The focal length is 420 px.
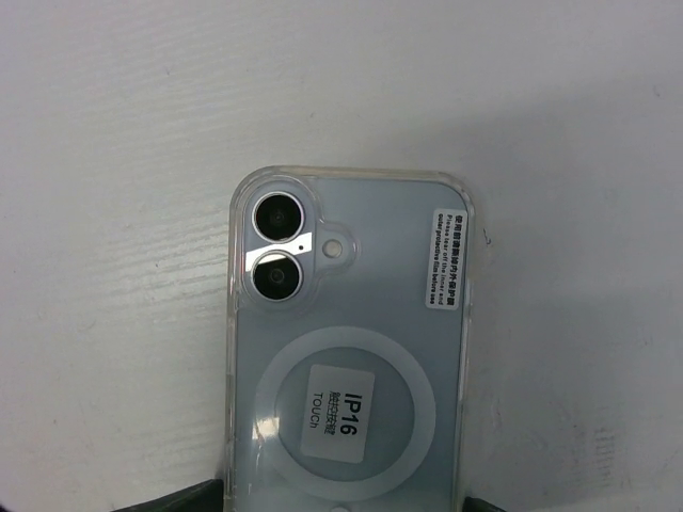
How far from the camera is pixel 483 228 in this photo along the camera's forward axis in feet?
0.381

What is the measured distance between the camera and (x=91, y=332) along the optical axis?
4.95 inches

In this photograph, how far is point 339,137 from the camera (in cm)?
11.3

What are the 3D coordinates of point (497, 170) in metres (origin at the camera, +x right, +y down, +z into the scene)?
(0.043, -0.023, 0.115)

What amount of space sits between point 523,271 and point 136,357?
0.117 meters

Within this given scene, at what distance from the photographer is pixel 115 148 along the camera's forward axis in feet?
0.378

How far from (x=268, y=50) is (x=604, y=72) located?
0.086m

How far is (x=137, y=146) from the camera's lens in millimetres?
115

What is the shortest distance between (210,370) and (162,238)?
1.63 inches

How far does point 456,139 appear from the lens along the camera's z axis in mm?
113

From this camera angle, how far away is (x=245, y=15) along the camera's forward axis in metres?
0.103

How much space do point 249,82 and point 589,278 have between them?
10.7 cm

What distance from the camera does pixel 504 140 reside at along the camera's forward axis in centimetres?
11.3

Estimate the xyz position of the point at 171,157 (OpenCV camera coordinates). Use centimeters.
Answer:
(-4.6, -2.7, 11.6)

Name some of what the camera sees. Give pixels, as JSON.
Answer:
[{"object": "cased phone", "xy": [347, 352]}]
